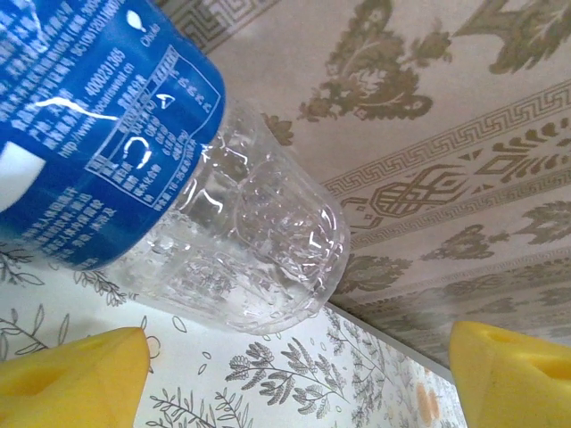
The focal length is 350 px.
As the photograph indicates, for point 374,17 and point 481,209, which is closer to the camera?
point 374,17

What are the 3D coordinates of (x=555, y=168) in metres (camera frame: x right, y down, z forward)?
(0.117, -0.020, 0.151)

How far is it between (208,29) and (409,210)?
0.414ft

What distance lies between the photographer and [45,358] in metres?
0.074

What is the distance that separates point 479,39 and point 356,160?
2.36 inches

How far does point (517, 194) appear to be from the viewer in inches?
6.57

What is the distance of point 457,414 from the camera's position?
44.0 cm

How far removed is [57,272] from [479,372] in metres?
0.115

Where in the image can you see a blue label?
(161, 170)

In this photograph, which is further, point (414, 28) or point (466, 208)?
point (466, 208)

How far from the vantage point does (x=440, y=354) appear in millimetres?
465

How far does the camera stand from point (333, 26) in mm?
99

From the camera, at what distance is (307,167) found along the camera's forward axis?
0.150 m

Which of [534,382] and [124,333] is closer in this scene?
[534,382]

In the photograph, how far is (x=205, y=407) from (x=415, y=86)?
0.137m

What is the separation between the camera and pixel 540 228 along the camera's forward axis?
194 mm

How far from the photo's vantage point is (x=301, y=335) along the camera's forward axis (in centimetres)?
19.8

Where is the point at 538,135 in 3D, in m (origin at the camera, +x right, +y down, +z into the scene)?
(0.098, -0.031, 0.135)
